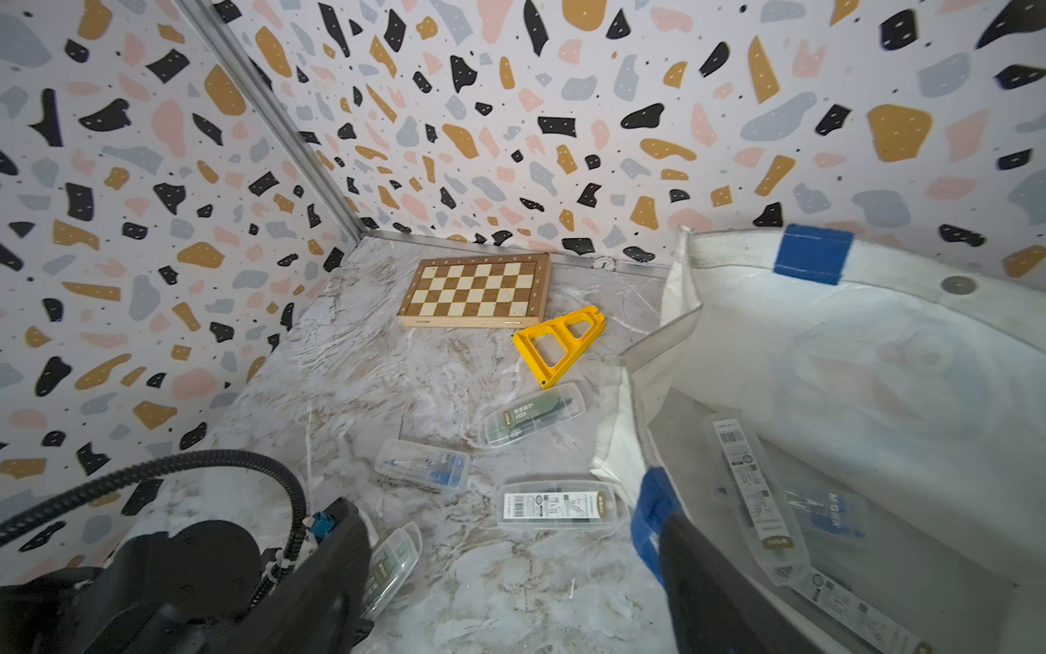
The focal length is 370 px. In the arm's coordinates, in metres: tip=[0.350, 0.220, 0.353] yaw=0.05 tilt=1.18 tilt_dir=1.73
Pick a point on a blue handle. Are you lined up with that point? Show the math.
Blue handle: at (645, 521)
Going straight down, the gripper lands at: (605, 621)
Error right in the image ≈ 0.040 m
Error up in the image ≈ 0.030 m
Image right, in the arm's axes = (cos(yaw), sin(yaw)) = (cos(0.05), sin(0.05)) = (0.999, 0.050)
Image up, in the arm's axes = (-sin(yaw), cos(yaw)) = (-0.050, 0.999)
Move = error right · image right + error up · image up = 0.040 · (0.999, 0.050) + 0.030 · (-0.050, 0.999) = (0.038, 0.032) m
Target = tip + move = (0.350, 0.220) + (0.038, 0.032) = (0.388, 0.252) m
Distance to move = √(0.038² + 0.032²) = 0.050 m
Lined up (within 0.02 m)? 0.050 ≥ 0.02, so no
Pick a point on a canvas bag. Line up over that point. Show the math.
Canvas bag: at (849, 339)
Going straight down, the gripper lands at: (605, 621)
Error right in the image ≈ 0.214 m
Error up in the image ≈ 0.150 m
Image right, in the arm's axes = (cos(yaw), sin(yaw)) = (cos(0.05), sin(0.05)) = (0.999, 0.050)
Image up, in the arm's axes = (-sin(yaw), cos(yaw)) = (-0.050, 0.999)
Move = error right · image right + error up · image up = 0.214 · (0.999, 0.050) + 0.150 · (-0.050, 0.999) = (0.206, 0.161) m
Target = tip + move = (0.350, 0.220) + (0.206, 0.161) = (0.556, 0.381) m
Distance to move = √(0.206² + 0.161²) = 0.261 m
Lined up already (within 0.02 m)? 0.261 ≥ 0.02, so no
